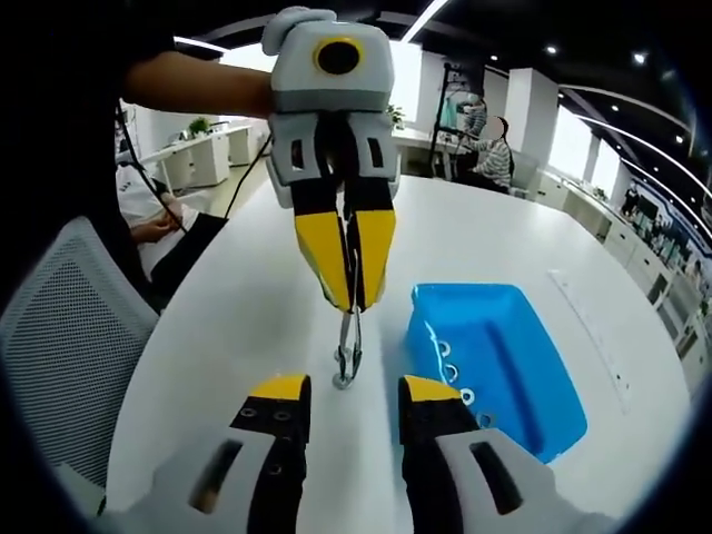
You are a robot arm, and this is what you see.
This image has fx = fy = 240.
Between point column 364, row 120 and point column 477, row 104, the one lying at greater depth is point column 477, row 104.
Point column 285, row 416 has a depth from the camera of 7 cm.
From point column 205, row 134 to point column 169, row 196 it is 295 cm.
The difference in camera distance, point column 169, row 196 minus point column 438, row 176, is -148 cm.
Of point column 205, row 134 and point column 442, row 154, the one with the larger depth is point column 205, row 134.
